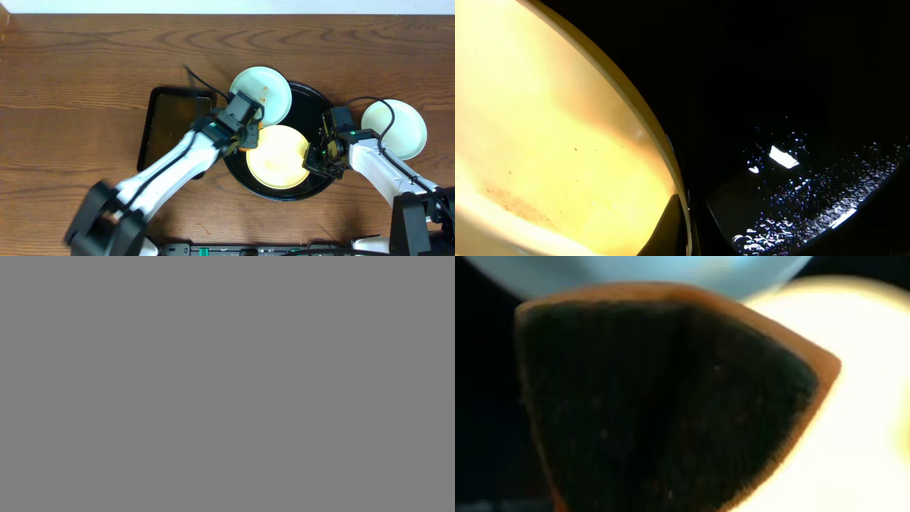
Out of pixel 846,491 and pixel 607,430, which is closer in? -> pixel 607,430
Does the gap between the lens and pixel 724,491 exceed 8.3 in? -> no
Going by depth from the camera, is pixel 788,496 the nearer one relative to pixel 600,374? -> no
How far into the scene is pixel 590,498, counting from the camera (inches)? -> 3.2
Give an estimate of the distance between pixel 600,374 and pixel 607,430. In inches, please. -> 0.4
